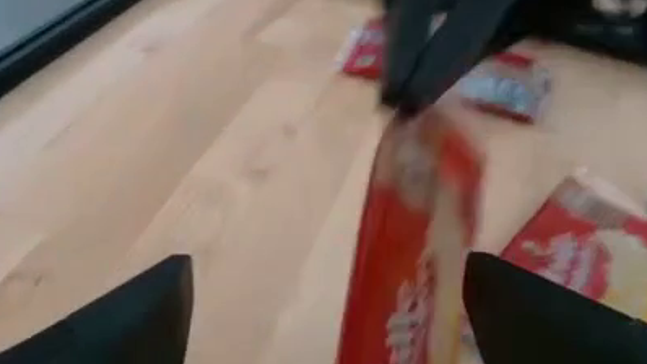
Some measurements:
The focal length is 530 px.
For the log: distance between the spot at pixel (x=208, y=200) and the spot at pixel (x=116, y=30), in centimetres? About 22.3cm apart.
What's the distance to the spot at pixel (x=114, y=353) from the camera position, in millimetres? It's about 67mm away.
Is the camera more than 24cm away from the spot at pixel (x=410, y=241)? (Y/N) N
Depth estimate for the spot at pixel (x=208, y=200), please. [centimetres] Looks like 32.5cm.
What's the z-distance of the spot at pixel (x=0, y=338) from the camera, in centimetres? Roughly 23.8cm from the viewpoint.
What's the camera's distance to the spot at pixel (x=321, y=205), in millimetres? Maybe 336mm.
